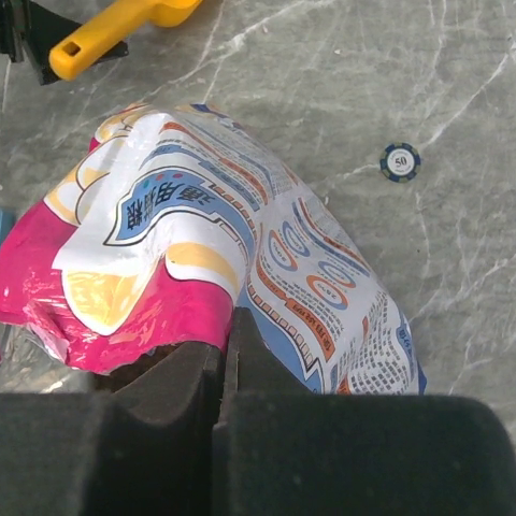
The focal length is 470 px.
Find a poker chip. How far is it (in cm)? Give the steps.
Position in the image: (399, 162)
Edge pixels: (386, 148), (414, 176)
Apparent size = sqrt((414 - 386)^2 + (176 - 148)^2) = 40 px
True size: about 4.0 cm
Distance from the camera = focal length * true size / apparent size = 470 * 4.0 / 40 = 47.0 cm
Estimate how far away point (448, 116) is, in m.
0.469
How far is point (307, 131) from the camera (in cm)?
47.0
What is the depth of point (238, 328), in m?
0.119
